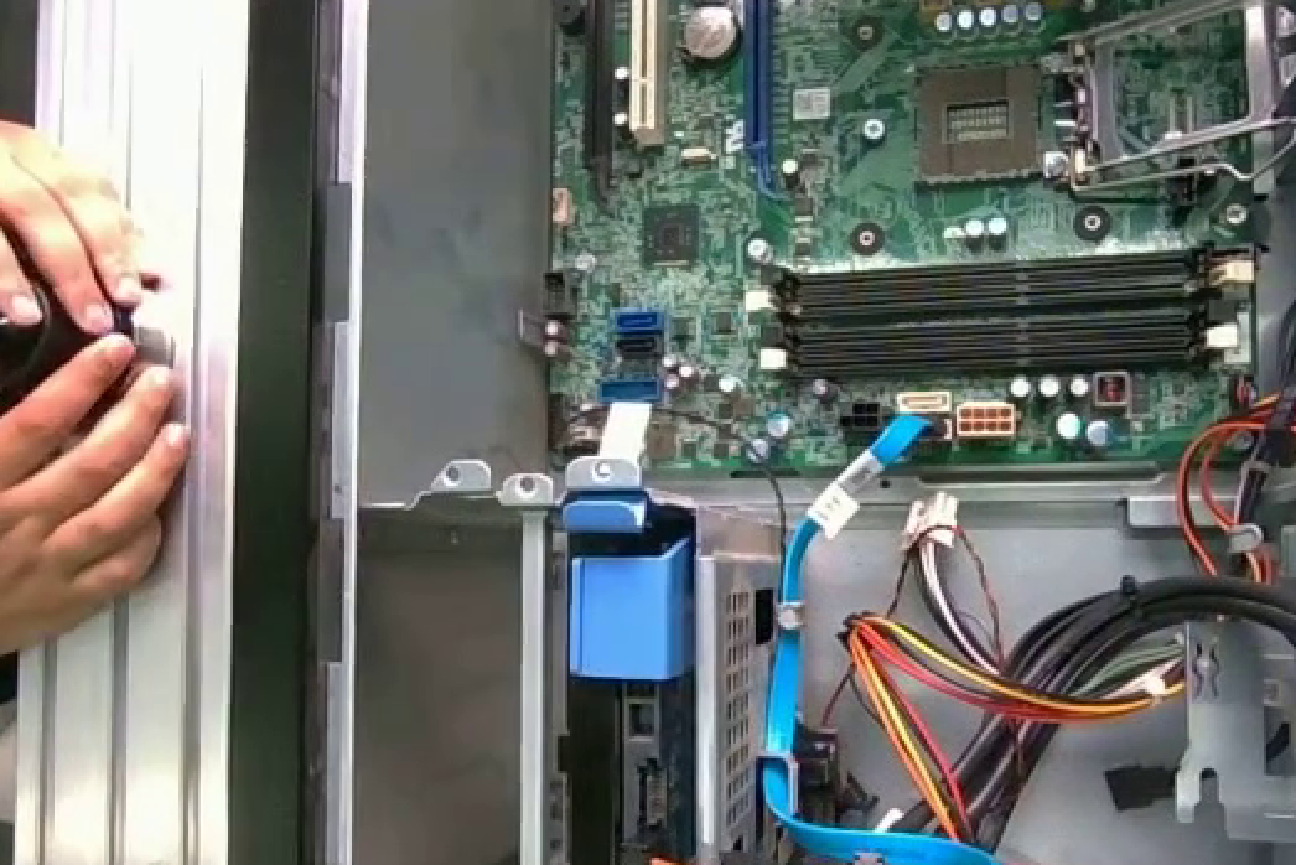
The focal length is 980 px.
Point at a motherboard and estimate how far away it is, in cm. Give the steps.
Position in the image: (846, 127)
Opposite edges: (553, 192), (1250, 192)
Apparent size = 1250 - 553 = 697 px
Actual size ≈ 23.9 cm
Distance = focal length × actual size / apparent size = 980 × 23.9 / 697 = 33.6 cm
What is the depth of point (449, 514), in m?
0.255
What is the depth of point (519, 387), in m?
0.351
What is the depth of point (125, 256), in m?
0.419
